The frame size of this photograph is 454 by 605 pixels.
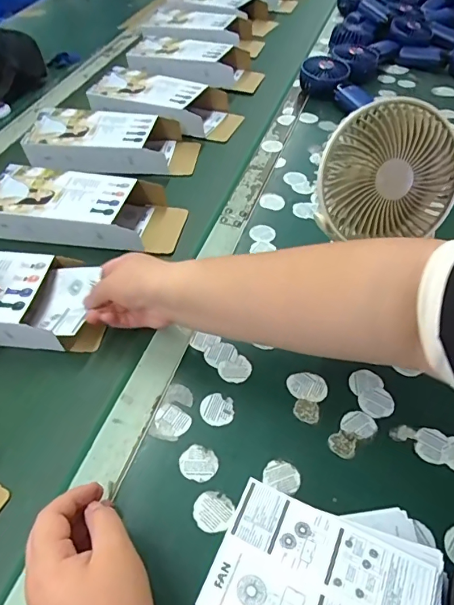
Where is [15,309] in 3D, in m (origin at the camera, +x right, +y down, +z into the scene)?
(-0.215, 0.007, 0.455)

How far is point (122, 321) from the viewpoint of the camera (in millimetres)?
468

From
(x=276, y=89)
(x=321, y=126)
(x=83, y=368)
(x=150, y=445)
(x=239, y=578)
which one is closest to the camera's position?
(x=239, y=578)

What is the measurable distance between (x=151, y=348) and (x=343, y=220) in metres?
0.246

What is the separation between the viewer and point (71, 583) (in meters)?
0.277

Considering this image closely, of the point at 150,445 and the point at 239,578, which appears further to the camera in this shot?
the point at 150,445

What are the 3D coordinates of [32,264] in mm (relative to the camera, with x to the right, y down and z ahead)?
(-213, -42, 490)

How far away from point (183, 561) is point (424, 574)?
17.5cm

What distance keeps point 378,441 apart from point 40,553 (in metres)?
0.290

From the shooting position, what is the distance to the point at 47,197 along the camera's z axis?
0.563 m

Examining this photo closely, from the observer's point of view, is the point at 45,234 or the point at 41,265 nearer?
the point at 41,265

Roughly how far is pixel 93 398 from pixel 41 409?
0.164 ft

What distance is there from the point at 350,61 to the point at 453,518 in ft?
2.369

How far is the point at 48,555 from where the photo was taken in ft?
0.958

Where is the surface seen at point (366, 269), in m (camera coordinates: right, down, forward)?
(0.107, -0.025, 0.345)

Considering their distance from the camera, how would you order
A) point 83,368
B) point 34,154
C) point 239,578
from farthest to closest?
point 34,154
point 83,368
point 239,578

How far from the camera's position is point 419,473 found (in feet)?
1.301

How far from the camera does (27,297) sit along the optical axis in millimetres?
467

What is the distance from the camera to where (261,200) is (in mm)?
618

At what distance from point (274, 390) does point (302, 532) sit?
14.5 cm

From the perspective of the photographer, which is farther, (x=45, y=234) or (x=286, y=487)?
(x=45, y=234)

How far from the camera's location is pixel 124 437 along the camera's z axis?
416 mm

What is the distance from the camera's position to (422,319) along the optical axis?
324 millimetres
